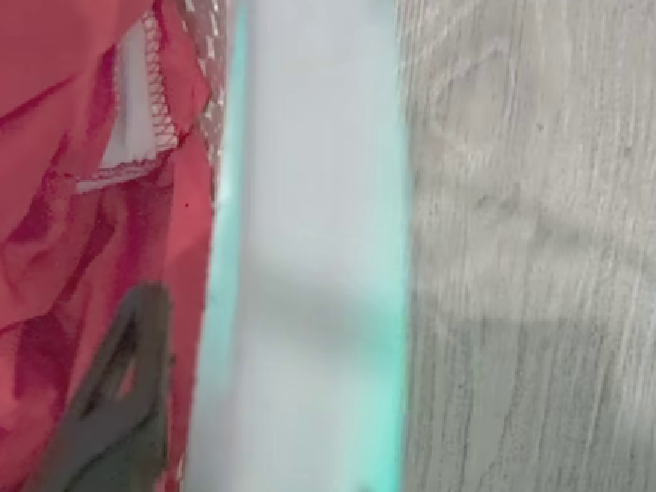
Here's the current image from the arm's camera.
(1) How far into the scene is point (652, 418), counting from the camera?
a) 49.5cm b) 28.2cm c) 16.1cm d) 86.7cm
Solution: b) 28.2cm
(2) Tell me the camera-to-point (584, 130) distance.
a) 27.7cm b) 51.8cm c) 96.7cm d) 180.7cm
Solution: a) 27.7cm
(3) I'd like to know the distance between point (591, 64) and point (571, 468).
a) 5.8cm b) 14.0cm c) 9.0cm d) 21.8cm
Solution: b) 14.0cm
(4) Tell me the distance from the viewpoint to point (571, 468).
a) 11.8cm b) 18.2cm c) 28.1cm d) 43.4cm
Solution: c) 28.1cm
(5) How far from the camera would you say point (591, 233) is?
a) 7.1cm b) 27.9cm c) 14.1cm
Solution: b) 27.9cm
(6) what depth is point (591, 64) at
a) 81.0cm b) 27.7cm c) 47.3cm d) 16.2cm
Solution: b) 27.7cm
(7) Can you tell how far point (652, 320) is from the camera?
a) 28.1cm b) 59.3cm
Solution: a) 28.1cm
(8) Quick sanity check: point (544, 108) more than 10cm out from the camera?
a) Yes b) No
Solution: a) Yes
